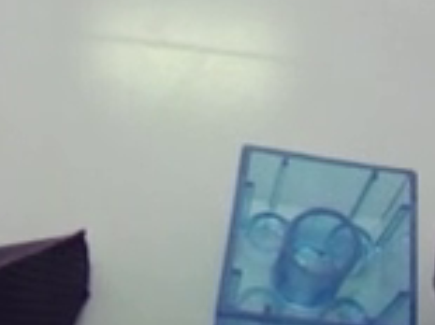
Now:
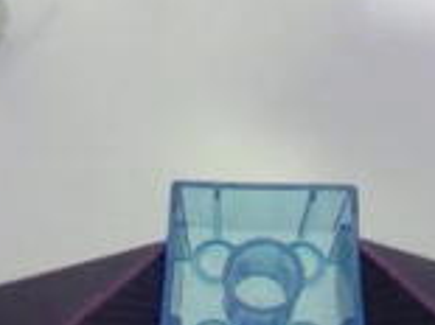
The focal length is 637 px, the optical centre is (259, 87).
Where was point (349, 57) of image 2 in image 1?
out of view
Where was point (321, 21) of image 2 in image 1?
out of view
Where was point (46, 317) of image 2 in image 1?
on the gripper
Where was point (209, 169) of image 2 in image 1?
out of view
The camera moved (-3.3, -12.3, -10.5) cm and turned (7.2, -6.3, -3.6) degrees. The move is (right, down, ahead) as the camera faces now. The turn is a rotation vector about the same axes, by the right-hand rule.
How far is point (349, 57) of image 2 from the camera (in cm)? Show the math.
Match in image 1: out of view, so can't triangulate
Estimated depth ≈ 41.3 cm
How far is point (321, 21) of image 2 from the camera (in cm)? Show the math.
Match in image 1: out of view, so can't triangulate
Estimated depth ≈ 43.6 cm
